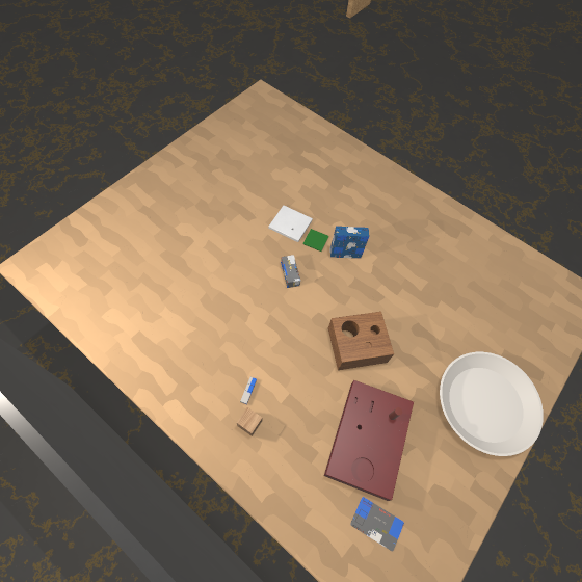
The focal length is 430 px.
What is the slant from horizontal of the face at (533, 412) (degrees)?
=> Roughly 43°.
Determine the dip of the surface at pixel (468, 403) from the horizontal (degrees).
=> Roughly 0°.
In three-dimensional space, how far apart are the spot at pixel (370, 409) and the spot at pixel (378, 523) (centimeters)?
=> Roughly 20.0 cm.
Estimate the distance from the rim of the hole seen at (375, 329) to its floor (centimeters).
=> Roughly 2.9 cm.
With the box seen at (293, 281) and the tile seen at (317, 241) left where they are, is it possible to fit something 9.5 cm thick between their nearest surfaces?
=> No.
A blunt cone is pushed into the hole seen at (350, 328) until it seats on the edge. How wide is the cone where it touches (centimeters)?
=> Roughly 3.7 cm.
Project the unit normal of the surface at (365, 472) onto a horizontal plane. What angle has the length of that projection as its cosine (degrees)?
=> Roughly 89°.
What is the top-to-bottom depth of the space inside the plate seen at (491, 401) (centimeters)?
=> Roughly 2.2 cm.
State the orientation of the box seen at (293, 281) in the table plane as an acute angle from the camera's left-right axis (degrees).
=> Roughly 77°.
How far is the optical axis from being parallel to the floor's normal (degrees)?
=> Roughly 28°.
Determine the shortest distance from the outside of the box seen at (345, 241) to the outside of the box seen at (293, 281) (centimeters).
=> Roughly 9.1 cm.
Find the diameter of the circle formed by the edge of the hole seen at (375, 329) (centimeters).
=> Roughly 2.1 cm.
